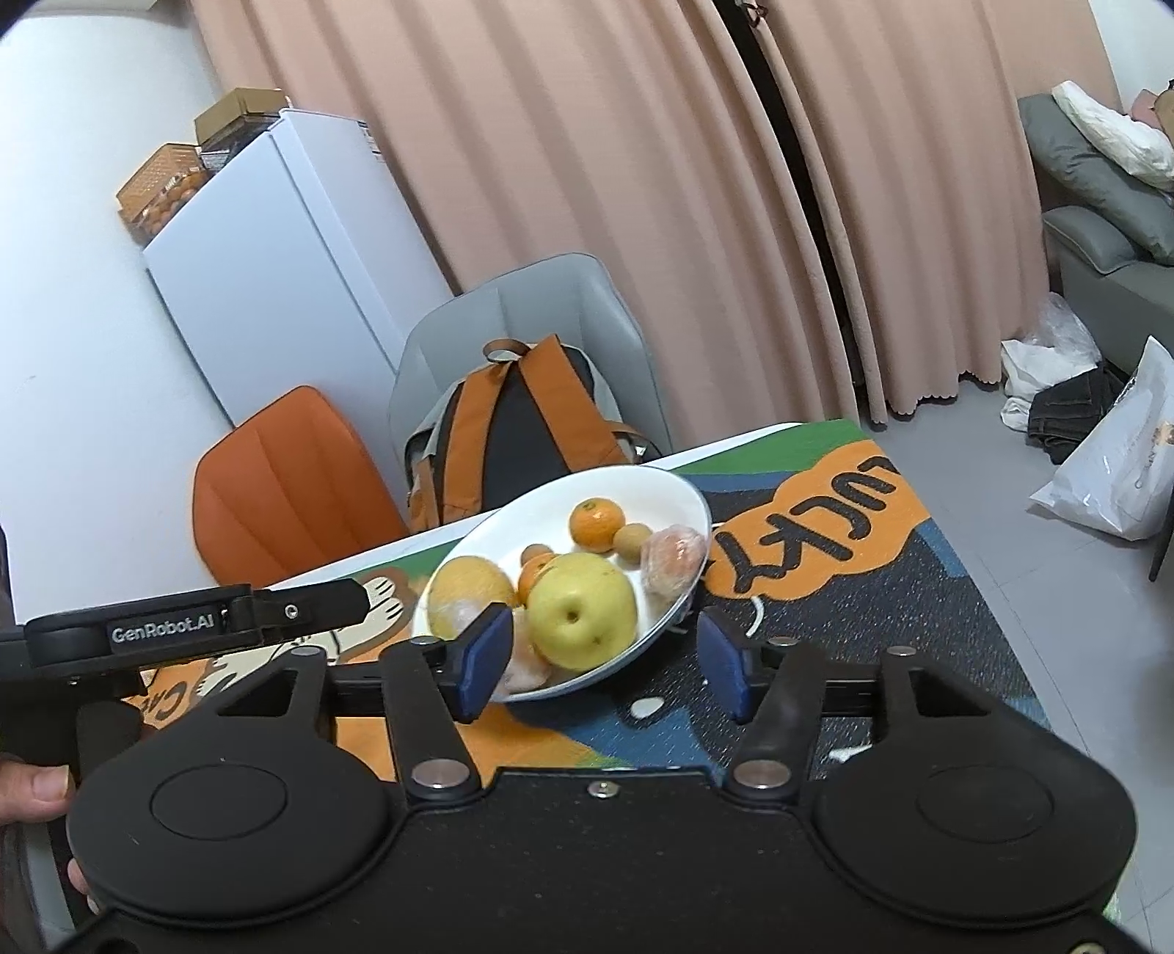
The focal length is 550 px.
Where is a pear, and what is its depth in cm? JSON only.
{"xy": [584, 610], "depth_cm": 25.6}
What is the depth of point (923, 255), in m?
1.258
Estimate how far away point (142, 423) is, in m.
0.881
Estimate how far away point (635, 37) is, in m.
1.035
